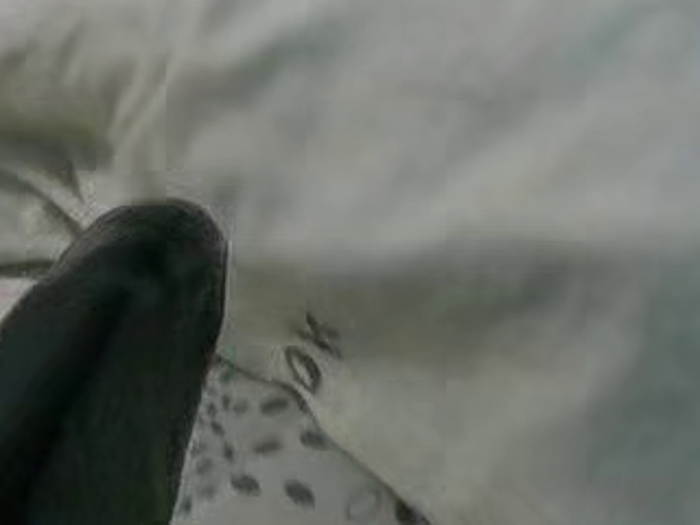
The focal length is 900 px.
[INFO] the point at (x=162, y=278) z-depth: 8 cm.
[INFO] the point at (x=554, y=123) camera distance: 18 cm.
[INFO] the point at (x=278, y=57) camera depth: 21 cm.
